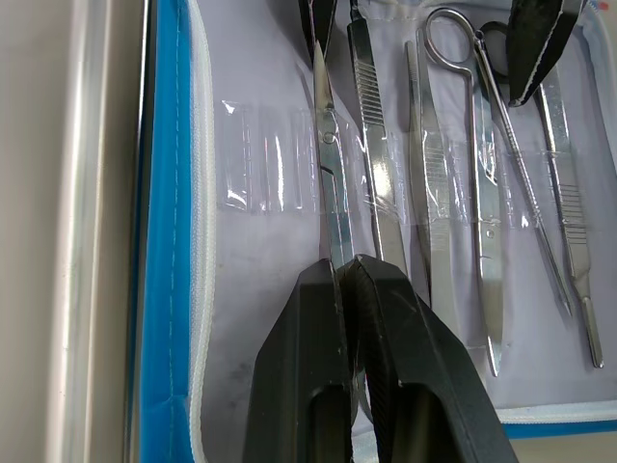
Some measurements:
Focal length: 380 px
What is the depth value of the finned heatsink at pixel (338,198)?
No finned heatsink in view, so I can't say.
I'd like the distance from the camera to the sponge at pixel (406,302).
No sponge in view, so I can't say.
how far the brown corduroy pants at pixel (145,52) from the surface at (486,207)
No brown corduroy pants in view, so I can't say.
